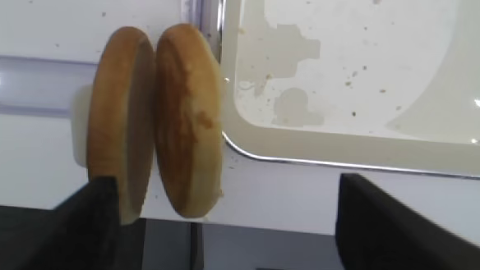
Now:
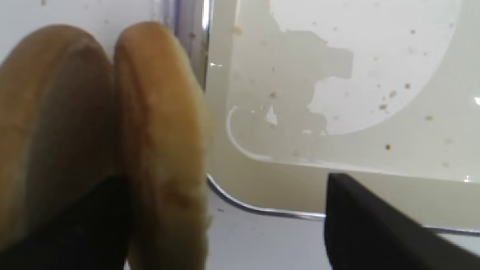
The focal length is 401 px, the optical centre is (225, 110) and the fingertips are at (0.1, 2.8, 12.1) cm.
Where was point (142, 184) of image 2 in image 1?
[182, 121]
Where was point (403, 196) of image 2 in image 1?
[365, 149]
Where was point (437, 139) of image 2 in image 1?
[390, 107]
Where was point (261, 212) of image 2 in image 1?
[263, 160]
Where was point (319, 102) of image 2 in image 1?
[301, 81]
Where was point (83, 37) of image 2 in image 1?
[143, 35]
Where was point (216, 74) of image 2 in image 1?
[227, 63]
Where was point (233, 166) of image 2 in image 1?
[240, 130]
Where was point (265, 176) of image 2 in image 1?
[264, 136]
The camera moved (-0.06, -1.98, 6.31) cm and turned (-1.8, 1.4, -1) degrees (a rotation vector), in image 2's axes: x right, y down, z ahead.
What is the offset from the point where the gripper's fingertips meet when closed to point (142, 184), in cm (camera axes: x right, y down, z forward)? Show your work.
Same point in image 1: (182, 121)
Lens distortion: small
Without the rotation = (182, 121) rotated by (1.8, -1.4, 1) degrees = (172, 108)
Disparity in y = 108 - 184 = -76 px
Pixels from centre = 108 - 110 = -2 px
Depth = (focal length × move down - pixels from centre × move ahead) / disparity = (401 × (-1.98) - (-2) × 6.31) / (-76) = (-793.98 - (-12.62)) / (-76) = -781.36 / (-76) = 10.3 cm
Right of the camera = (x - centre x) × depth / focal length = (142 - 225) × 10.3 / 401 = -2.1 cm
Down from the camera = (y - centre y) × depth / focal length = (184 - 110) × 10.3 / 401 = 1.9 cm
From the fingertips = (right, down, depth) - fingertips = (-2.1, 1.9, 10.3) - (0.1, 2.8, 12.1) = (-2.2, -0.9, -1.8) cm
Between the fingers? maybe
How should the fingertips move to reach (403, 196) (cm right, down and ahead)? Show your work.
Same point in image 1: (365, 149)
Lens distortion: small
Without the rotation = (365, 149) rotated by (1.8, -1.4, 1) degrees = (353, 138)
Disparity in y = 138 - 196 = -58 px
Pixels from centre = 138 - 110 = 28 px
Depth = (focal length × move down - pixels from centre × move ahead) / disparity = (401 × (-1.98) - 28 × 6.31) / (-58) = (-793.98 - 176.68) / (-58) = -970.66 / (-58) = 16.7 cm
Right of the camera = (x - centre x) × depth / focal length = (403 - 225) × 16.7 / 401 = 7.4 cm
Down from the camera = (y - centre y) × depth / focal length = (196 - 110) × 16.7 / 401 = 3.6 cm
From the fingertips = (right, down, depth) - fingertips = (7.4, 3.6, 16.7) - (0.1, 2.8, 12.1) = (7.3, 0.8, 4.6) cm
Between the fingers? no
